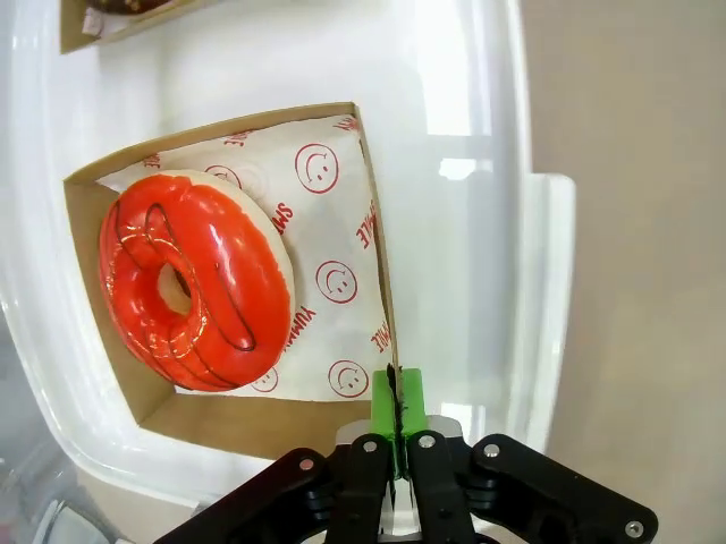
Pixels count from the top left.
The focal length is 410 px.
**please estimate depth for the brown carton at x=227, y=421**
186 millimetres

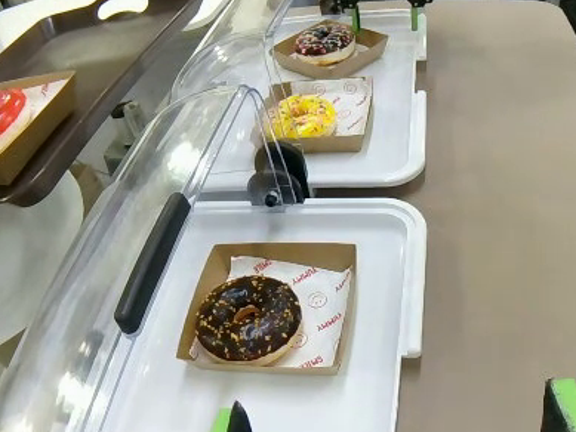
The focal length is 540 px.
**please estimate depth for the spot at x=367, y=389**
412 millimetres

